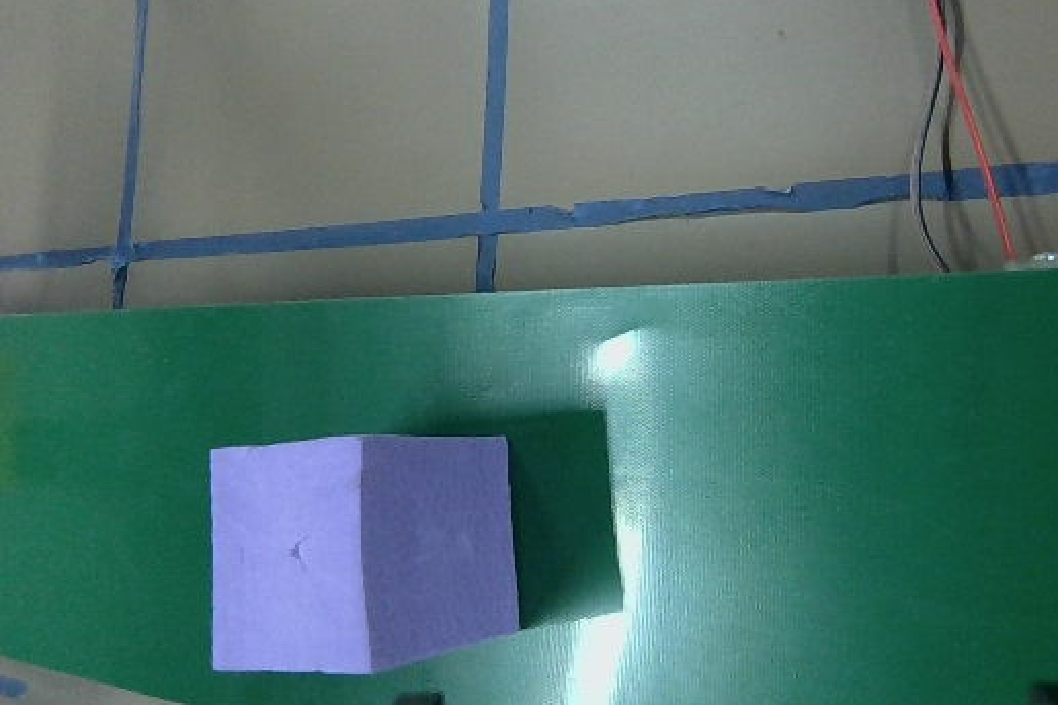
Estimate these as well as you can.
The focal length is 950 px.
| the purple block width estimate | 8.4 centimeters |
| the purple block distance to camera | 24.7 centimeters |
